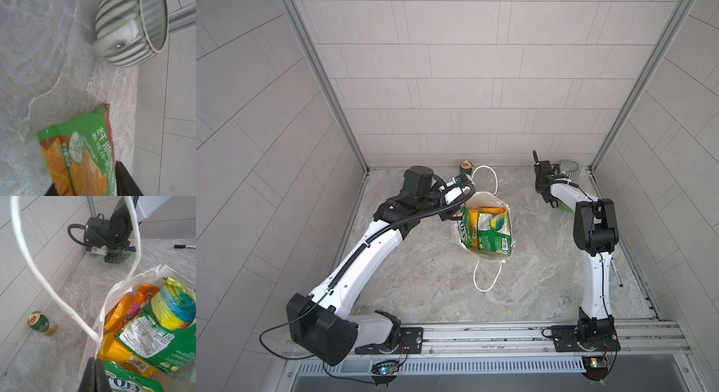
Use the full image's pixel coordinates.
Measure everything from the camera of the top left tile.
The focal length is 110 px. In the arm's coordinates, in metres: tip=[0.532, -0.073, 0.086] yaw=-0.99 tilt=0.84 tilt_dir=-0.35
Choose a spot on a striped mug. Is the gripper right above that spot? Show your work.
Striped mug: pixel (128, 56)
Where the gripper would land: (58, 147)
Gap right in the image ≈ 0.069 m
Gap up in the image ≈ 0.111 m
Image right, in the arm's axes = (cos(yaw), sin(yaw)) = (cos(-0.99), sin(-0.99)) = (0.549, -0.836)
Image up, in the arm's axes = (-sin(yaw), cos(yaw)) = (0.836, 0.549)
Move = gap right × image right + gap up × image up = 0.069 × (0.549, -0.836) + 0.111 × (0.836, 0.549) = (0.131, 0.003) m
New position = tip + move = (0.532, -0.073) + (0.131, 0.003) = (0.663, -0.070) m
Length of the move = √(0.131² + 0.003²) = 0.131 m
Lined up (within 0.02 m)? 0.131 ≥ 0.02, so no
